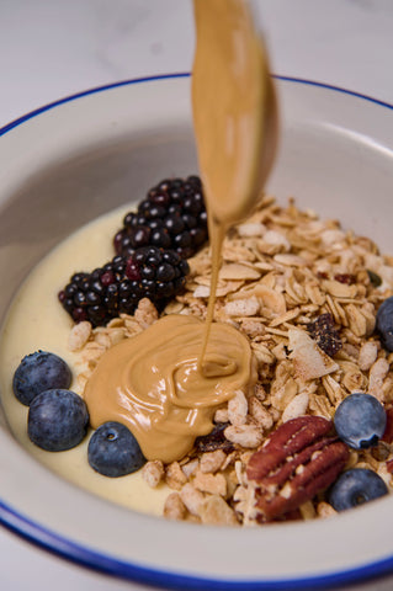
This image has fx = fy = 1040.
The estimated length of the blackberry at (125, 285) is 35 mm.
In reality, the pecan half at (296, 464) is 17 mm wide.
The blueberry at (57, 420) is roughly 15 mm across.
The distance between the lens and the blueberry at (57, 420) is 248 mm.
Checking the pecan half at (296, 464) against the blackberry at (125, 285), the farther from the camera turns out to be the blackberry.
